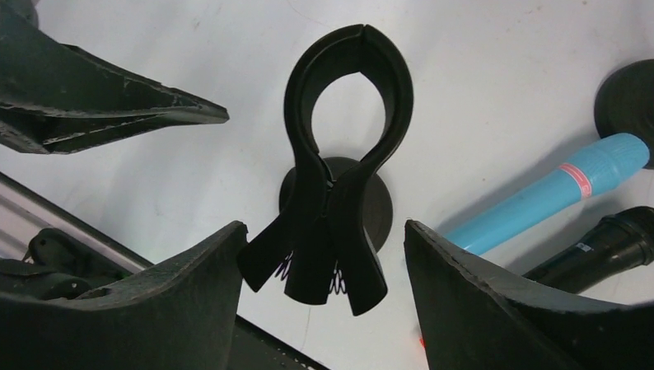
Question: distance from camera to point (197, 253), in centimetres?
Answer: Roughly 10.4 cm

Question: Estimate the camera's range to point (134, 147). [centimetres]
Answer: Roughly 36.8 cm

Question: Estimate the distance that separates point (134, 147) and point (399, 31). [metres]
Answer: Roughly 0.303 m

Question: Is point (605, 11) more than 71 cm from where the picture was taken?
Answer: No

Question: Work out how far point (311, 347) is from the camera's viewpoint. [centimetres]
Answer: Roughly 34.0 cm

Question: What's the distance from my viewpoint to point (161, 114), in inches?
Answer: Roughly 6.2 in

